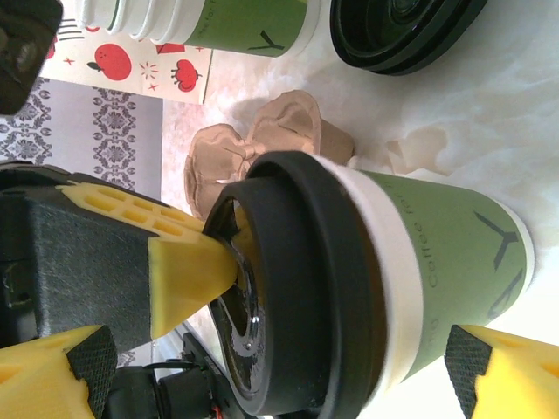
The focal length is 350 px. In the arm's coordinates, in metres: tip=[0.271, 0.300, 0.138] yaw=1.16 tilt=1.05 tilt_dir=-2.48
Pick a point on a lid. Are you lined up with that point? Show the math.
Lid: pixel (383, 37)
Spot straight below the gripper: (282, 342)
Error right in the image ~ -0.054 m, after correcting for the viewing angle (in raw pixels, the point is right of the landing spot)
Error up in the image ~ 0.132 m
Image right, in the arm's axes = (cos(yaw), sin(yaw)) = (cos(1.16), sin(1.16)) = (0.399, 0.917)
Image up, in the arm's axes = (-sin(yaw), cos(yaw)) = (-0.917, 0.399)
Move = error right * image right + error up * image up = -0.054 * (0.399, 0.917) + 0.132 * (-0.917, 0.399) = (-0.143, 0.003) m
New position = tip + move = (0.271, 0.300) + (-0.143, 0.003) = (0.128, 0.303) m
Length of the move = sqrt((-0.143)**2 + 0.003**2) = 0.143 m
Lined up (within 0.02 m)? 0.143 >= 0.02, so no
